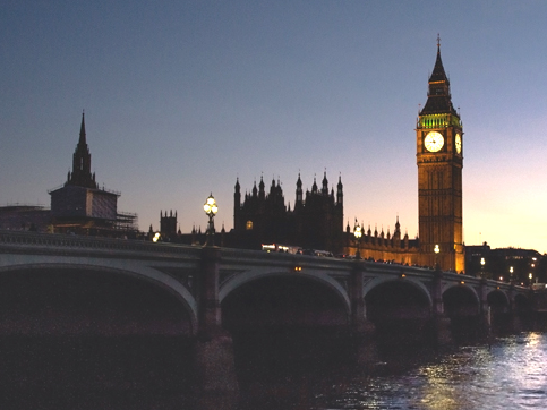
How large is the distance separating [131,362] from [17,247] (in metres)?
12.1

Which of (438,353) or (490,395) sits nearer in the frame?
(490,395)

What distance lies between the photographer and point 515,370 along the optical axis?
62077 mm

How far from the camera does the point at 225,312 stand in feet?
207

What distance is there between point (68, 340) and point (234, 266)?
913 cm

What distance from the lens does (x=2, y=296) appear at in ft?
138

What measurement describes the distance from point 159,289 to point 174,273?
1.31 m

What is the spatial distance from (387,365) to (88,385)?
2675 centimetres

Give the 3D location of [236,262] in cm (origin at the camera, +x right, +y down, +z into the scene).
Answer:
(-187, 287, 4923)

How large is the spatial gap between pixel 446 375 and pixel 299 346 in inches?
410

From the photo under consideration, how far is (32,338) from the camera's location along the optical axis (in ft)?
146

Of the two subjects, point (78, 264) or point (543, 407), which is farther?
point (543, 407)

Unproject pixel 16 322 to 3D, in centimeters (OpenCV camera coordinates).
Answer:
(-1154, 527, 4431)

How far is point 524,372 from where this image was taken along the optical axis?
61.2 meters

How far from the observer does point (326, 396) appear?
47.3 m

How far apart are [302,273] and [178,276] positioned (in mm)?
13940

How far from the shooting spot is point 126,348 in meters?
44.9

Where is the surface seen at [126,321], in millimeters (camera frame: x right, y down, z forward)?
(-6749, 5326, 45155)

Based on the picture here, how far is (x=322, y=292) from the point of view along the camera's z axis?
64.9 meters

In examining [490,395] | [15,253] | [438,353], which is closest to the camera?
[15,253]

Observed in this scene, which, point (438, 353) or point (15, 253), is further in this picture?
point (438, 353)

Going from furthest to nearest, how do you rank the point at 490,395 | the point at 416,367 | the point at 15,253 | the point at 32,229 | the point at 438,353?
1. the point at 438,353
2. the point at 416,367
3. the point at 490,395
4. the point at 32,229
5. the point at 15,253

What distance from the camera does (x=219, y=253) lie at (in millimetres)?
46141
